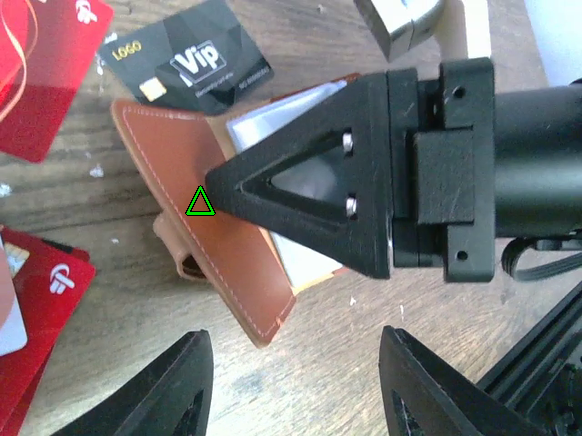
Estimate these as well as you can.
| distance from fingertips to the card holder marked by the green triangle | 7.5 cm |
